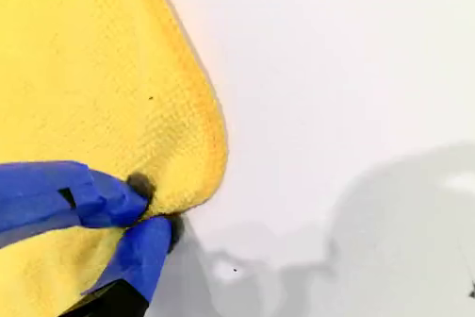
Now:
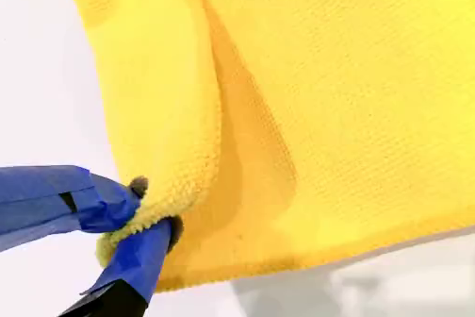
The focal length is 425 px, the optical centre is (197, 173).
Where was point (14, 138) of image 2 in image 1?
out of view
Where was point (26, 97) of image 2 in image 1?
out of view
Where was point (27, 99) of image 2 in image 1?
out of view
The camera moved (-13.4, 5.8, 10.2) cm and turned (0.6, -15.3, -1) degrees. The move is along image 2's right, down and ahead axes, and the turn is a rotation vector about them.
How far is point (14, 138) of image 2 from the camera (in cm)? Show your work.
Match in image 1: out of view, so can't triangulate
Estimated depth ≈ 29.4 cm
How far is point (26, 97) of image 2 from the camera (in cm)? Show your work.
Match in image 1: out of view, so can't triangulate
Estimated depth ≈ 28.4 cm
